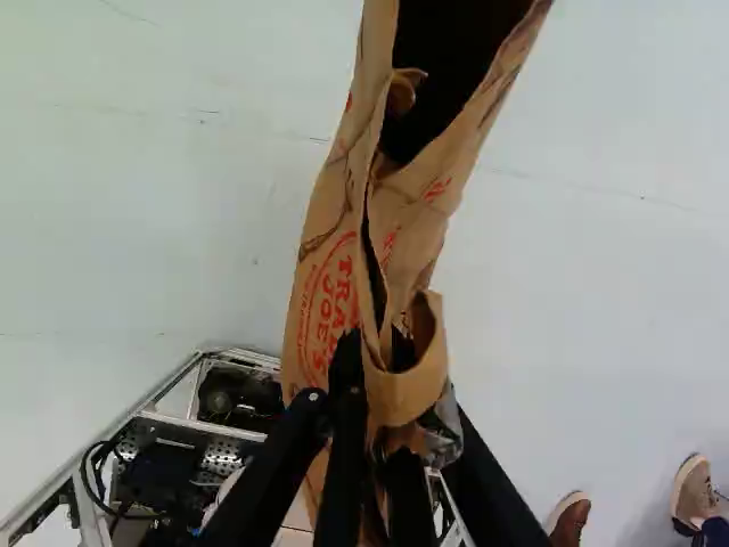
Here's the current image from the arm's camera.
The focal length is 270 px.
i need the depth for the point at (650, 460)
Measure in m. Digits only. 0.967
i need the depth for the point at (82, 228)
Measure in m. Digits only. 0.621
i need the depth for the point at (609, 531)
Measure in m. Digits only. 1.029
i need the depth for the point at (243, 320)
Measure in m. Digits only. 0.710
i need the depth for the point at (108, 372)
Measure in m. Digits only. 0.704
